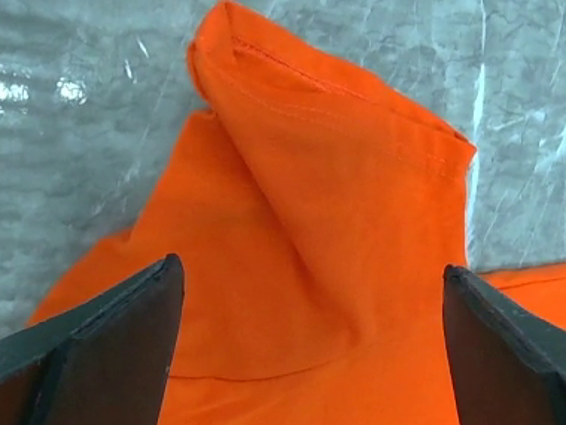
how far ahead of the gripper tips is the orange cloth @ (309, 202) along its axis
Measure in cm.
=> 8
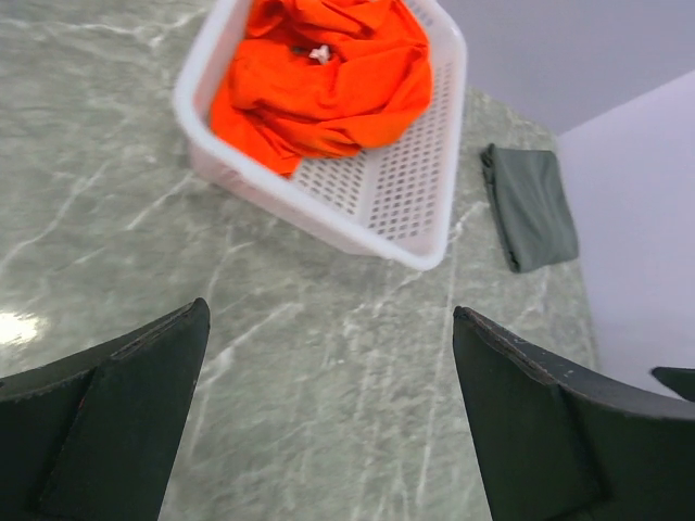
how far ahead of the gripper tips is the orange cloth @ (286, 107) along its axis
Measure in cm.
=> 27
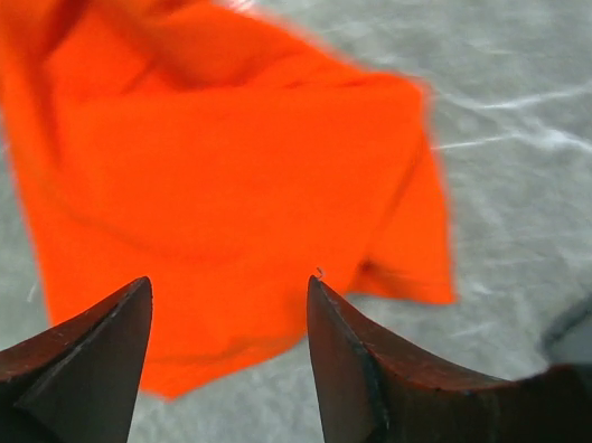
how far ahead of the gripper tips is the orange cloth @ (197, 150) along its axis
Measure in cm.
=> 12
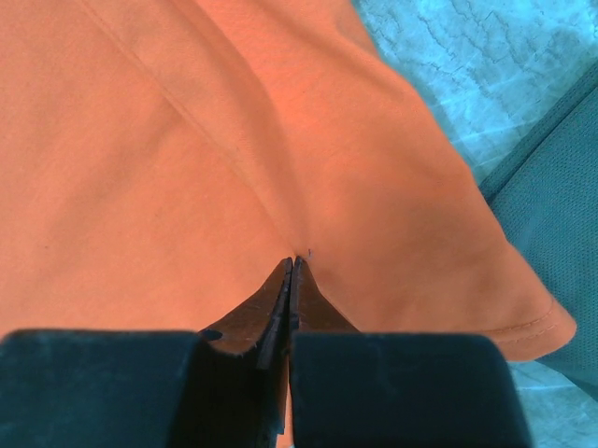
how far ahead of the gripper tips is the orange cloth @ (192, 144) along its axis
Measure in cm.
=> 4
